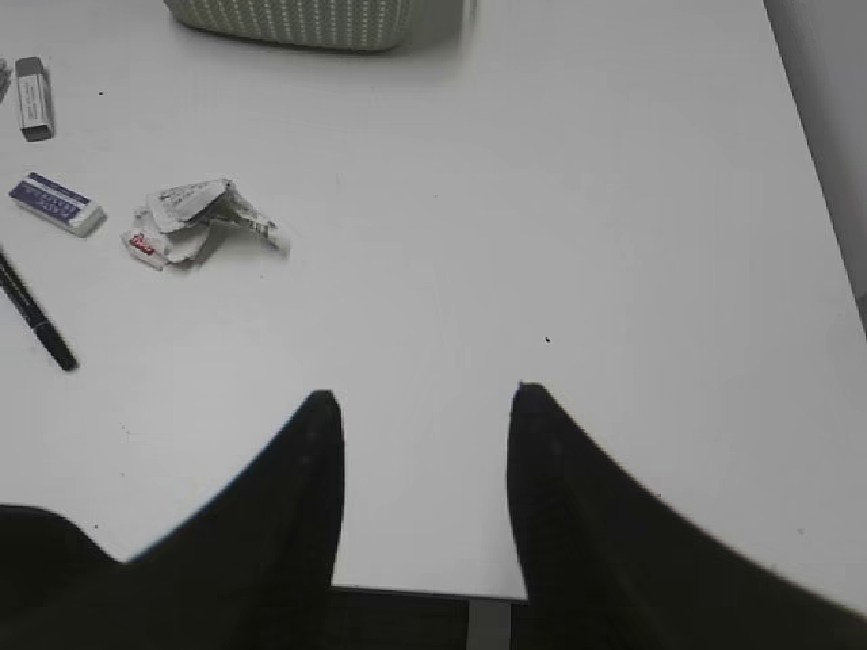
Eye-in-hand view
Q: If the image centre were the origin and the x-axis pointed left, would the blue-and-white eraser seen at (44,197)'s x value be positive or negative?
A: Positive.
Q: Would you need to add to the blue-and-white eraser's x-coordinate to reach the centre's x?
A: Yes.
